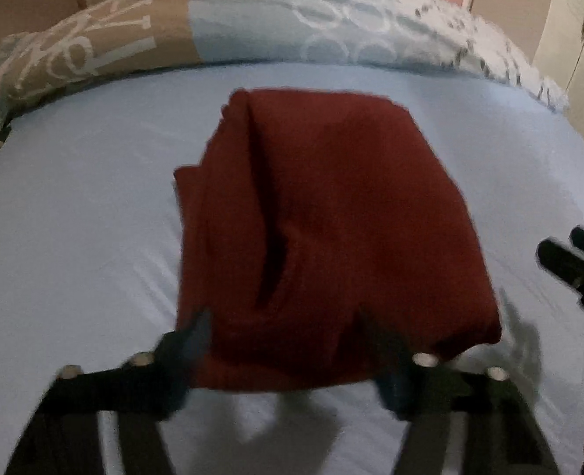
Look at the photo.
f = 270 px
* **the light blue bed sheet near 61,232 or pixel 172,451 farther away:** light blue bed sheet near 61,232
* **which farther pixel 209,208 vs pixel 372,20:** pixel 372,20
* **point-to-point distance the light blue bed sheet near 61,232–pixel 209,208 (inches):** 8
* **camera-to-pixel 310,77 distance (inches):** 15
